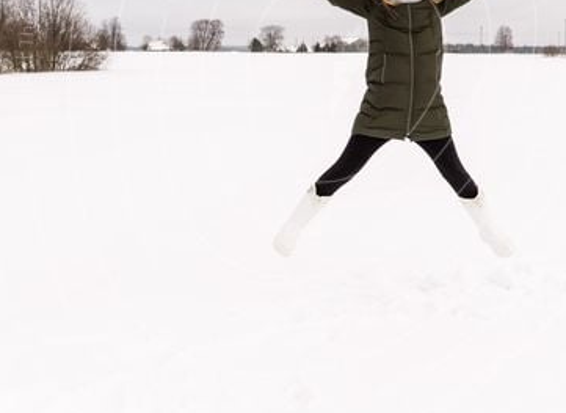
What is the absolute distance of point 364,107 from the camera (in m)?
4.97

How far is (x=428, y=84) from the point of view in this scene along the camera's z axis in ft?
15.8

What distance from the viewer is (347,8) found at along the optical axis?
15.3 ft

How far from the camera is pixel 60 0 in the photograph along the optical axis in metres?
37.7

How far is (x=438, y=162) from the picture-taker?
5.03 m

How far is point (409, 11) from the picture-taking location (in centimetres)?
465

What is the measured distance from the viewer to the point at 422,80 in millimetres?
4806

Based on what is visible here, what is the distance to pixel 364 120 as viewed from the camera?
494 cm

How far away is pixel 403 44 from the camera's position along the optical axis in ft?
15.6
